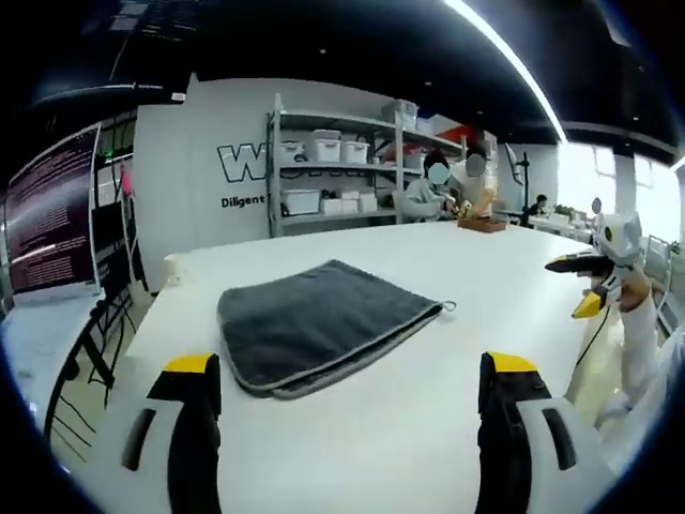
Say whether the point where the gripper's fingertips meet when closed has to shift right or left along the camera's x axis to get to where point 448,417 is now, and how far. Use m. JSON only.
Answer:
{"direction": "right", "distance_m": 0.116}

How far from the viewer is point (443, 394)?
0.220m

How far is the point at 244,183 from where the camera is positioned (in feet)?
7.868

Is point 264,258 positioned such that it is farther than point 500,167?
No

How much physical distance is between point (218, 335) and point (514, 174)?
2333 millimetres

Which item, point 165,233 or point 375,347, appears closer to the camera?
point 375,347

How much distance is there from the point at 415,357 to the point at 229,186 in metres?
2.682

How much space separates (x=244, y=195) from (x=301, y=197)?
2.352ft

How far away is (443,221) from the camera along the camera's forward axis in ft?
5.409

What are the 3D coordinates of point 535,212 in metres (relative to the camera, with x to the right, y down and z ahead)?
(3.638, -0.852, 3.165)

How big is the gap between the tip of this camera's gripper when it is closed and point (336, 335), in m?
0.219

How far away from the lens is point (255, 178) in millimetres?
2447

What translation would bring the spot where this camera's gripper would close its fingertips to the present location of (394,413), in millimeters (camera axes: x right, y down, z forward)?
(56, 123, 79)

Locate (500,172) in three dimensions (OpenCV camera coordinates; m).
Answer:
(4.069, -2.219, 4.682)

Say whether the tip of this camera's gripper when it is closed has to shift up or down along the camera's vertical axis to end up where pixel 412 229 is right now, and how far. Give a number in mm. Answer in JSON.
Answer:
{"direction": "up", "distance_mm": 211}

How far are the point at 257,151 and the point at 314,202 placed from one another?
3.178ft

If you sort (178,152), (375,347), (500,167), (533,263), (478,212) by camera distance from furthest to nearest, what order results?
(500,167), (178,152), (478,212), (533,263), (375,347)

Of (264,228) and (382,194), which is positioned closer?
(264,228)

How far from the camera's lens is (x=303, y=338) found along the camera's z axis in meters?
0.325

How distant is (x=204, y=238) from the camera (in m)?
2.296

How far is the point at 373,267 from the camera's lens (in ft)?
2.205

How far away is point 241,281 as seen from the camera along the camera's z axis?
57.2 cm

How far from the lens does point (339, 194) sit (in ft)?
9.735

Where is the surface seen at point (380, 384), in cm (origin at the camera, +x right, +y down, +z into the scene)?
(4.3, 16.0, 24.9)

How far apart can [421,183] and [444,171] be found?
239 millimetres

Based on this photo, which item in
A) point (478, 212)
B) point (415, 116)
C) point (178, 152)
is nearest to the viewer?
point (478, 212)

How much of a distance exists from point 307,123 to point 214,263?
2.206 meters
